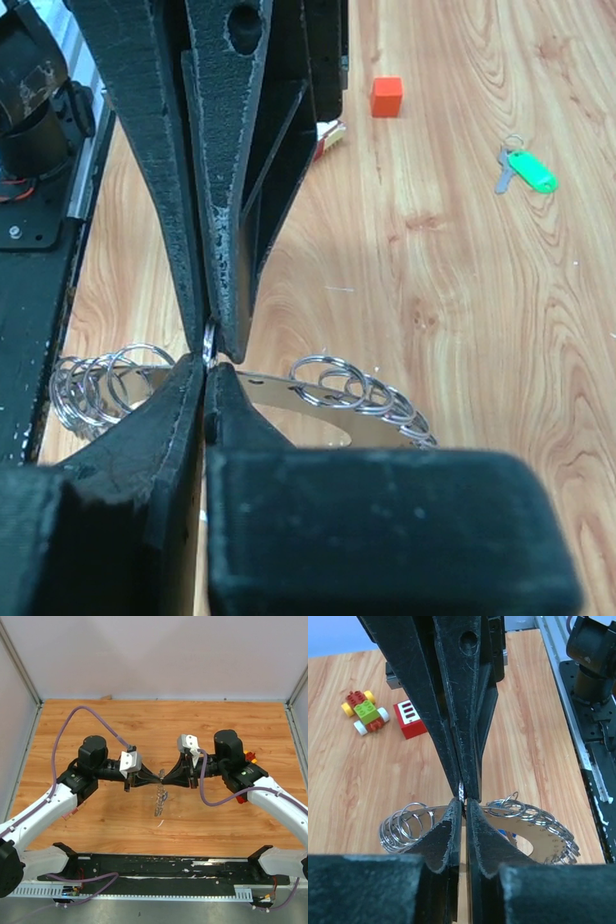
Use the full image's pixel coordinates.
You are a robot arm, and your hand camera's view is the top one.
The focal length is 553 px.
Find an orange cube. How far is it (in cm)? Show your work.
Position in the image: (386, 96)
Opposite edges: (386, 76), (386, 116)
Size in the image = 116 − 76 = 40 px
True size ≈ 3.6 cm
Distance = focal length × true size ÷ size in the image = 553 × 3.6 ÷ 40 = 49.8 cm
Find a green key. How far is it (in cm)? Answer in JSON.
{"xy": [531, 170], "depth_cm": 46.9}
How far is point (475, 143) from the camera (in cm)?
49.5
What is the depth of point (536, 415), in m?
0.373
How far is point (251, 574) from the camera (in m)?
0.030
